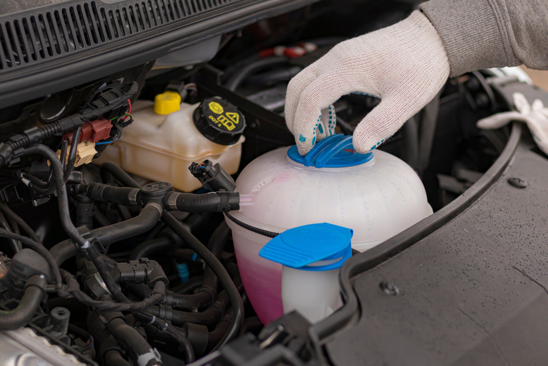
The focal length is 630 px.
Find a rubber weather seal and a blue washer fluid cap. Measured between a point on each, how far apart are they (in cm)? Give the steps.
Rubber weather seal: at (404, 244), depth ≈ 49.7 cm
Blue washer fluid cap: at (310, 247), depth ≈ 47.6 cm
Difference across the image ≈ 7.5 cm
Depth difference = 49.7 - 47.6 = 2.1 cm
Straight-line distance = √(difference across the image² + depth difference²) = √(7.5² + 2.1²) = 7.8 cm
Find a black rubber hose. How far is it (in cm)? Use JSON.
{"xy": [217, 272], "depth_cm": 55.1}
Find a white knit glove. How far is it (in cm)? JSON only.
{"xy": [372, 73], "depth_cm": 57.4}
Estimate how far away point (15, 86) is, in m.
0.469
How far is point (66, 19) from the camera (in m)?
0.499
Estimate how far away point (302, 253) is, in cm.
47.1
